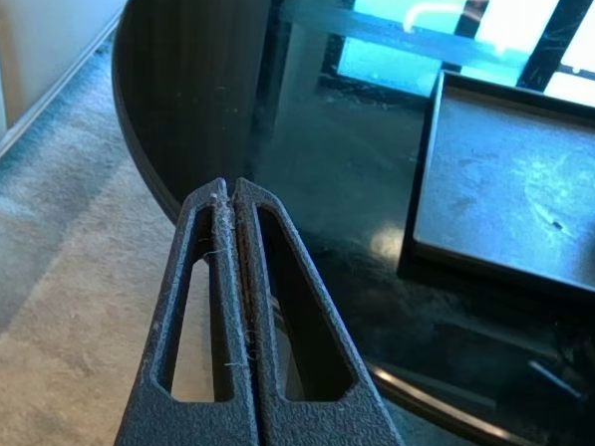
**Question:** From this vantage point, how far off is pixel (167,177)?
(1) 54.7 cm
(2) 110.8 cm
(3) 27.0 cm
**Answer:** 1

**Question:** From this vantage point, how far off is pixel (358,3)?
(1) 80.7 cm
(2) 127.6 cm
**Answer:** 1

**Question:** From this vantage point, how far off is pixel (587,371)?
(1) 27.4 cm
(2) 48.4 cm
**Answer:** 2

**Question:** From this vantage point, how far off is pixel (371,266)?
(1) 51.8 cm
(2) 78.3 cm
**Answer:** 1

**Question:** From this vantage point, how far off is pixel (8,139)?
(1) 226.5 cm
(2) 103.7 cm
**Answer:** 2

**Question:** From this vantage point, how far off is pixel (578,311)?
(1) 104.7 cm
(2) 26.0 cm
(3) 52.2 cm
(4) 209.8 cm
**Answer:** 3

